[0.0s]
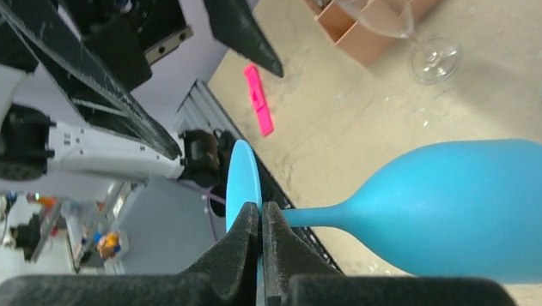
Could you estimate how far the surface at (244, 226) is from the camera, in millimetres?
111 millimeters

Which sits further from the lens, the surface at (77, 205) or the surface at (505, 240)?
the surface at (77, 205)

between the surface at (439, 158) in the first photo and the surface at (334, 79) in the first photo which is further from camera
the surface at (334, 79) in the first photo

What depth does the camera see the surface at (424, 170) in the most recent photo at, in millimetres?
182 millimeters

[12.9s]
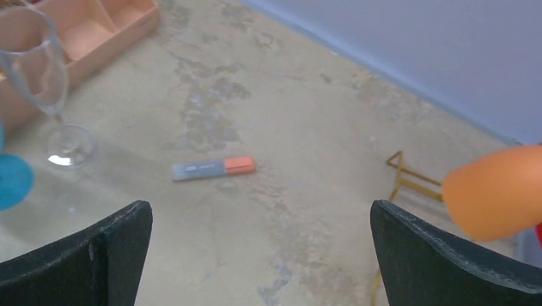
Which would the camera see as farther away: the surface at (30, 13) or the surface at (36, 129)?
the surface at (36, 129)

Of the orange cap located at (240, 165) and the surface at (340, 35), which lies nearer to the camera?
the orange cap located at (240, 165)

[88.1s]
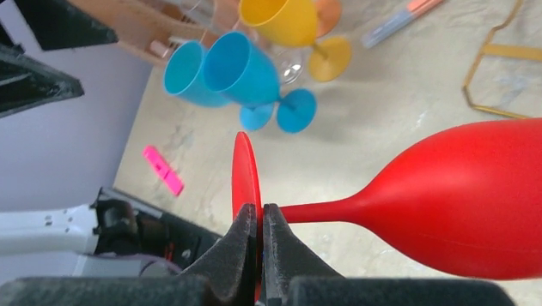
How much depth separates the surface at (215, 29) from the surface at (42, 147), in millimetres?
267 millimeters

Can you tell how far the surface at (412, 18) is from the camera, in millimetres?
507 millimeters

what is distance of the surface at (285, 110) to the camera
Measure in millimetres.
607 millimeters

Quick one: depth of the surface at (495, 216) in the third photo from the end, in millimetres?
169 millimeters

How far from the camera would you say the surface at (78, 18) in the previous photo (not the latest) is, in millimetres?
545 millimeters

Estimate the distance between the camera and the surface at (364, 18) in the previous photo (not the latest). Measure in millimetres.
660 millimeters

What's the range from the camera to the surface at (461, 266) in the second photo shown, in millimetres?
82 millimeters

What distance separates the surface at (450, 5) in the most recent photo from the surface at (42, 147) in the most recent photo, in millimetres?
798 millimeters

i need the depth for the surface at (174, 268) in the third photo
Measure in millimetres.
657 millimeters

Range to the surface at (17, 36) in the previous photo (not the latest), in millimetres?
334 millimeters

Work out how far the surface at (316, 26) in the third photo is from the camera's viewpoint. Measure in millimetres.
489 millimeters

